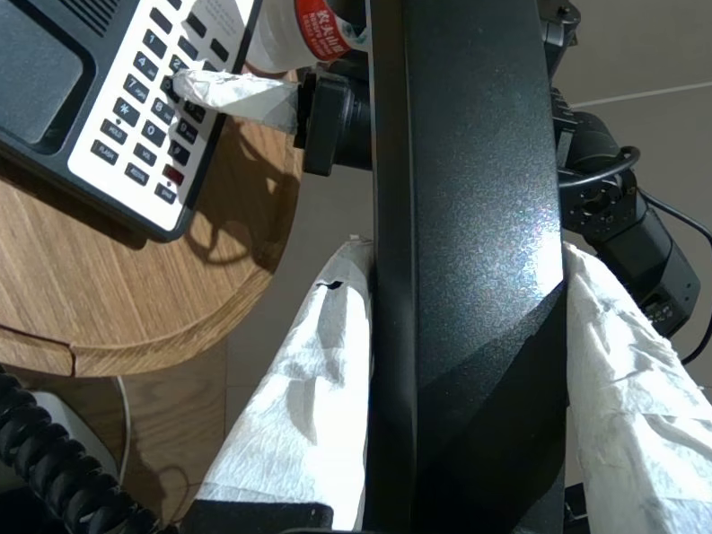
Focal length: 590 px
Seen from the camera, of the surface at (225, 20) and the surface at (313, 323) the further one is the surface at (225, 20).
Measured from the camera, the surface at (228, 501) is 6.3 centimeters away.
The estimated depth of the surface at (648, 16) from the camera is 78.7 centimeters.
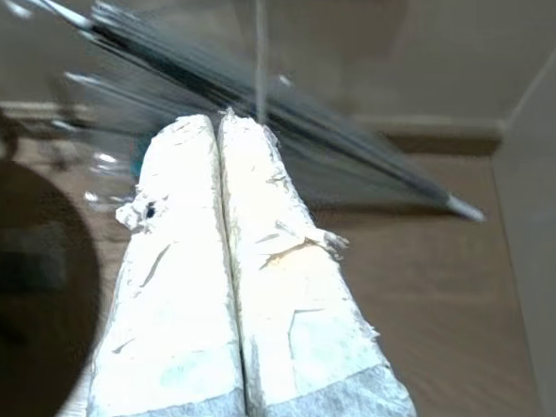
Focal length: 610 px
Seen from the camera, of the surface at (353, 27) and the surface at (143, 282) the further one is the surface at (353, 27).
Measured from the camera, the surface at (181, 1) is 69.2 centimeters away.
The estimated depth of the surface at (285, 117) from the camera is 74.2 centimeters.
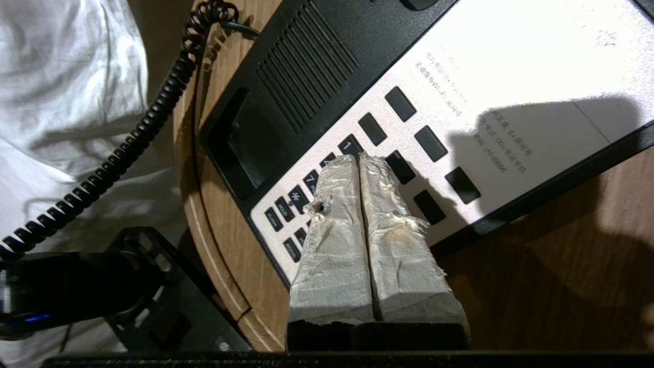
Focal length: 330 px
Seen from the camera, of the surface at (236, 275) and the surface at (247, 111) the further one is the surface at (236, 275).
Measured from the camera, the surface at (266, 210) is 20.3 centimeters away.
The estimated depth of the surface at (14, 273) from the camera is 32.8 centimeters.
